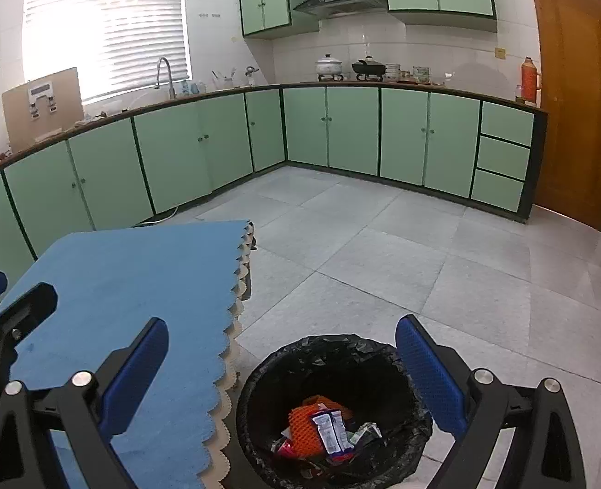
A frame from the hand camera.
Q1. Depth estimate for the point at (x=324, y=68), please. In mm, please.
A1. 2120 millimeters

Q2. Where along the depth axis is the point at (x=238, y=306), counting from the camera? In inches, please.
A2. 14.9 inches

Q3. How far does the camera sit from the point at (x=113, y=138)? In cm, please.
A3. 132.4 centimeters

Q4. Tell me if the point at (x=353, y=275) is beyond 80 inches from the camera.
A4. nope

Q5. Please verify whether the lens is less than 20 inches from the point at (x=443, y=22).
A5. nope

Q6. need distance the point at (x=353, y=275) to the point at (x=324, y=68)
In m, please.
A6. 1.881 meters

